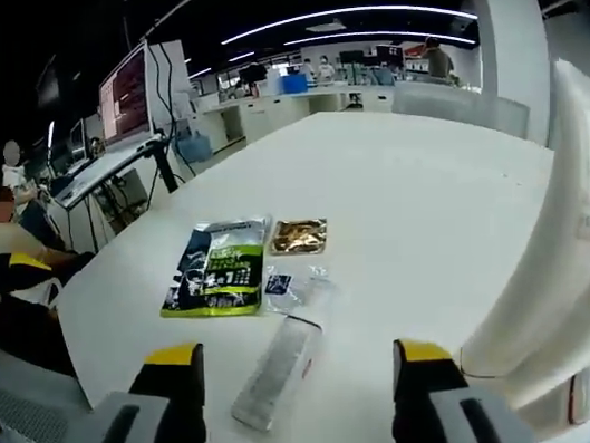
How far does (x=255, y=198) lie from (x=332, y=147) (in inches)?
10.02

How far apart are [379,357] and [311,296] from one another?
7.2 cm

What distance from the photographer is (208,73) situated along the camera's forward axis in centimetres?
445.4

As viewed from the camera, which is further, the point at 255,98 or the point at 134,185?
the point at 255,98

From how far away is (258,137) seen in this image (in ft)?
9.37

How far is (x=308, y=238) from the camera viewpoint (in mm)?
269

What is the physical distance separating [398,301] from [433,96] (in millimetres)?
1108

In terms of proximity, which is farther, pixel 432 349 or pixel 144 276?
pixel 144 276

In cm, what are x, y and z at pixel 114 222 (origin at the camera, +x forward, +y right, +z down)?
(140.0, -137.6, -2.2)

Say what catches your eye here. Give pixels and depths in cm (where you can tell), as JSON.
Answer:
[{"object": "tall white tube", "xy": [568, 240]}, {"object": "green-and-black sachet", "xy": [214, 268], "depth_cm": 24.7}, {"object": "small gold packet", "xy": [300, 236], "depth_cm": 27.4}, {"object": "broad white table", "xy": [412, 184], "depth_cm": 33.9}, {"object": "clear bottle", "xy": [278, 357]}]

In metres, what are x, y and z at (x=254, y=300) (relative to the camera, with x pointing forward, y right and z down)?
(0.204, -0.037, 0.072)

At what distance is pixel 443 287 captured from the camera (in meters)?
0.18

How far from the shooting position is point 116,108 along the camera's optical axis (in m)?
0.44

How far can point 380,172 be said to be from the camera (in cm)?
38.7

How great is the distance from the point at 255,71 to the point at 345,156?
4296mm

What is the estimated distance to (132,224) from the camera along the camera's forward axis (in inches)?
15.58

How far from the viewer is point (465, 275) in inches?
7.16

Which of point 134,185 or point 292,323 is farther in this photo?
point 134,185
